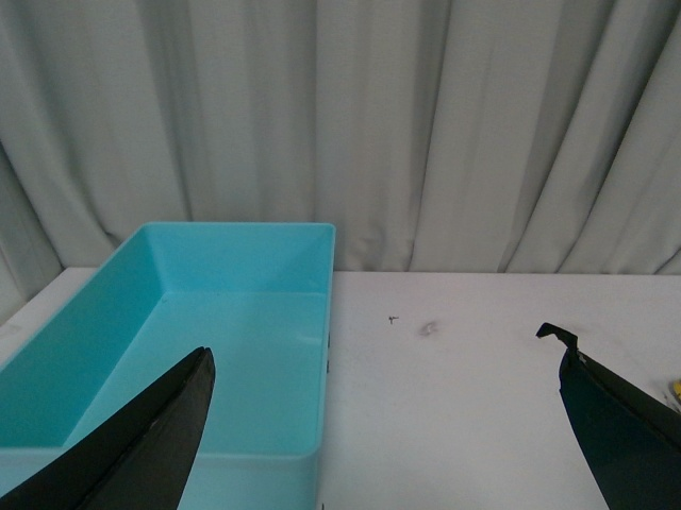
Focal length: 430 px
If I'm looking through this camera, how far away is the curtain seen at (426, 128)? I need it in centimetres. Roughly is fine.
I'd say 48 cm.
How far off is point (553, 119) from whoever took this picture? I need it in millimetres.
Approximately 474 mm.
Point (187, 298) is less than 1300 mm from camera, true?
Yep.
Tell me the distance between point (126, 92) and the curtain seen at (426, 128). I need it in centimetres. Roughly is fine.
Roughly 33 cm in a straight line.
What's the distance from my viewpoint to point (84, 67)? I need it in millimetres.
Looks like 441 mm.
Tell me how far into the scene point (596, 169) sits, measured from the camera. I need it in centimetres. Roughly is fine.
About 50 cm from the camera.
